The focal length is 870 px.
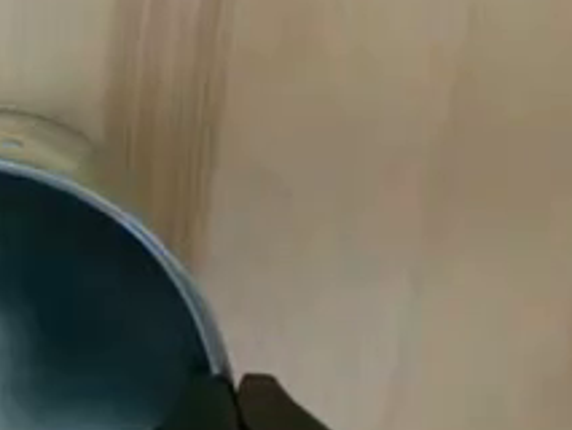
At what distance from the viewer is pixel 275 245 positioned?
7.52 inches

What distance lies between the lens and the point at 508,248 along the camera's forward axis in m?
0.18

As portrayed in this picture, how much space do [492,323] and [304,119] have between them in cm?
5.7

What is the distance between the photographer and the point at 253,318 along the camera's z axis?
196mm

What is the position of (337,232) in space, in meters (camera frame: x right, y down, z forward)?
(0.010, 0.004, 0.188)

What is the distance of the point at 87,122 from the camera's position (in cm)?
19.3

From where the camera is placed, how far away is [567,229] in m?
0.18

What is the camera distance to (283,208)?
189 mm

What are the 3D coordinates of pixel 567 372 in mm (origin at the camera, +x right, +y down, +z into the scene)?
(56, 32, 185)

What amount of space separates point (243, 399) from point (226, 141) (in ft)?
0.33

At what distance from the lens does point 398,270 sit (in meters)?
0.19

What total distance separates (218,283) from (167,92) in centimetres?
4.4

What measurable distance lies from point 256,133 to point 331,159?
1.7 centimetres

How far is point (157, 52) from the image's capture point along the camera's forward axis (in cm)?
18.6

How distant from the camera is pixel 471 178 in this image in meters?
0.18

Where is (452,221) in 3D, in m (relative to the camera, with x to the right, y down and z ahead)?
(0.033, 0.002, 0.182)

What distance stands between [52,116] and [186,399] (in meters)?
0.12
